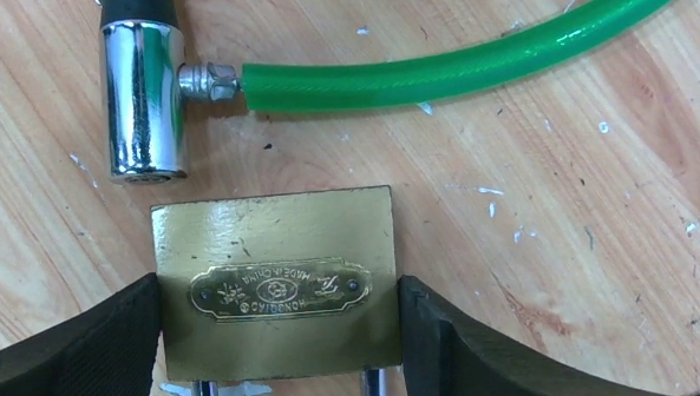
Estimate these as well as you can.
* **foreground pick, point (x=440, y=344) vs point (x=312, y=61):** point (x=440, y=344)
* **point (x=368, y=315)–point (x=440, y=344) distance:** 1.5 inches
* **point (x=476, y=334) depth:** 3.9 inches
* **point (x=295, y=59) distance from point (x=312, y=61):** 0.2 inches
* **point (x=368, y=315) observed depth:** 5.5 inches
